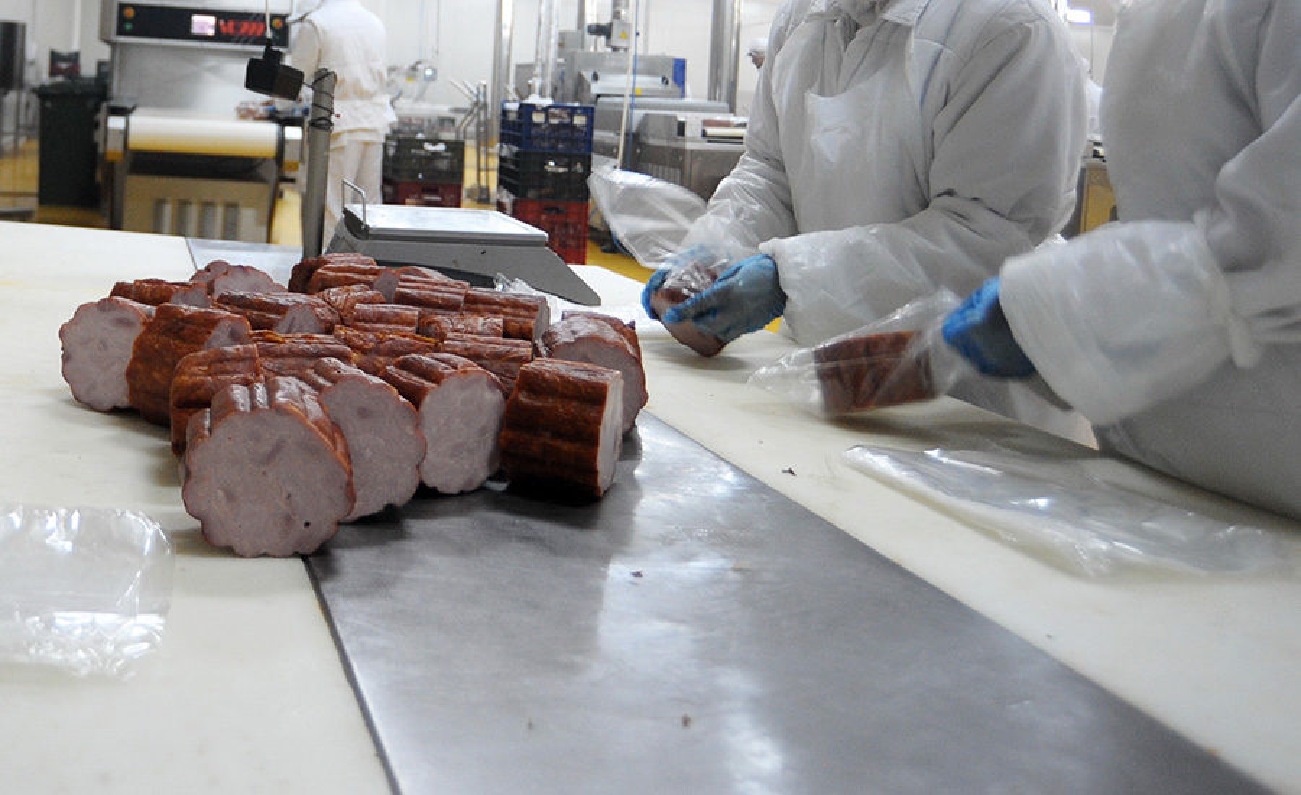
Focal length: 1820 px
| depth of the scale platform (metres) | 1.9 |
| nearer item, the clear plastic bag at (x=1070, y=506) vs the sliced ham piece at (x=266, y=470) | sliced ham piece |
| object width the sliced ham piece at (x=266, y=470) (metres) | 0.1 |
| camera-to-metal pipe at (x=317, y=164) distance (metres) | 1.9 |
